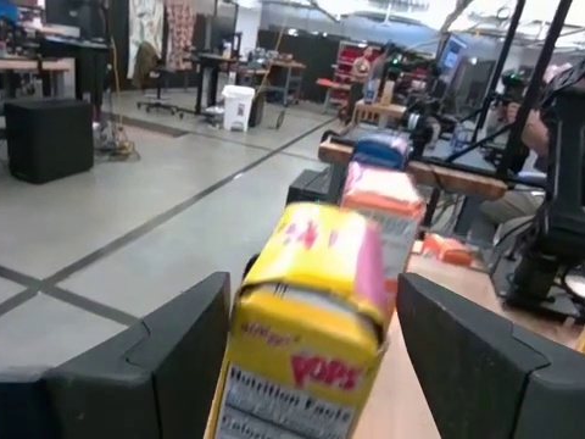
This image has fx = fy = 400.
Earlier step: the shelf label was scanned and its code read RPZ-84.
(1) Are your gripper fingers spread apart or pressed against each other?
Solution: They are spread apart, with a gap between them.
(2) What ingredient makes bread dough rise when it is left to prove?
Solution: Yeast
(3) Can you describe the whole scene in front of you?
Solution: I'm in a large workshop or lab with a grey floor marked by dark lines, with desks, chairs and equipment in the background. Close to me, a small yellow cereal box is between my two dark gripper fingers, with a reddish-orange and white box behind it. Further back there are a wooden beam, black stands and a white bin.
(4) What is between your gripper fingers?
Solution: A small yellow Pops cereal box
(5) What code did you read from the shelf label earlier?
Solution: The shelf label's code was RPZ-84.
